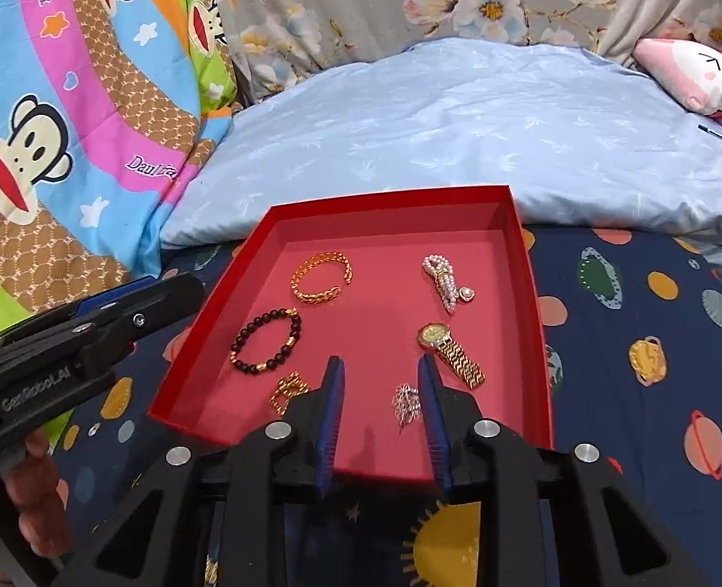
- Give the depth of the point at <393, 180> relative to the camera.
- 0.341 m.
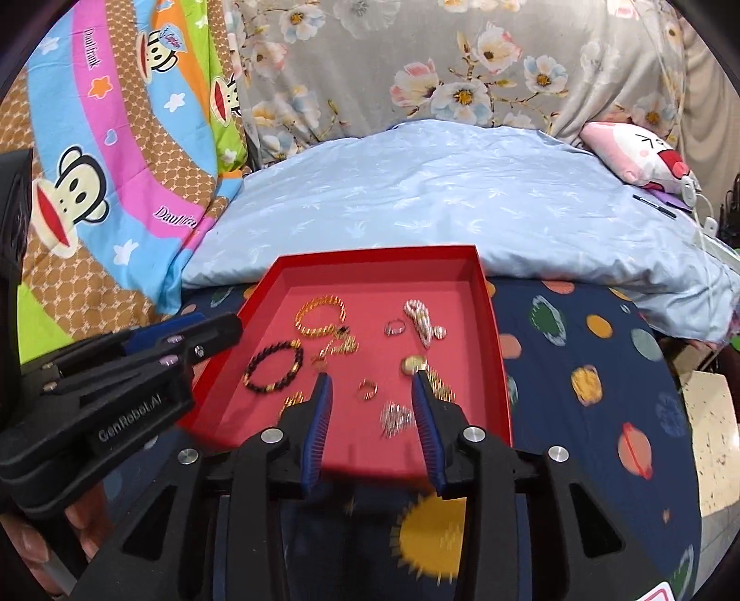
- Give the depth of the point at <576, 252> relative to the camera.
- 0.288 m.
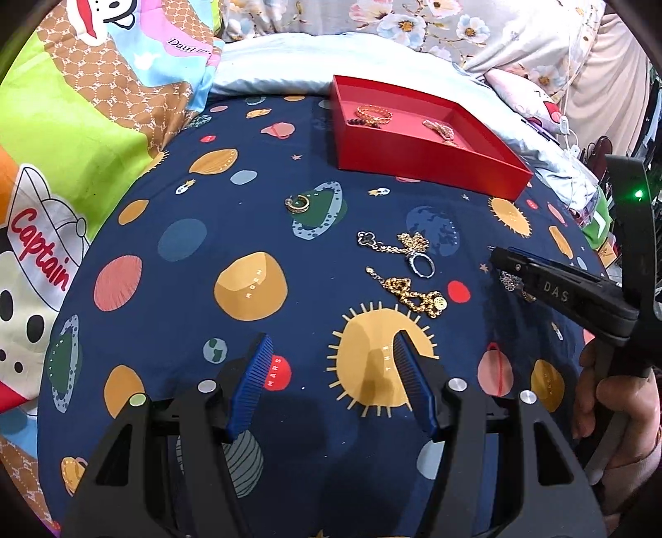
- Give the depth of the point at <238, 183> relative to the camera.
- 0.208 m.
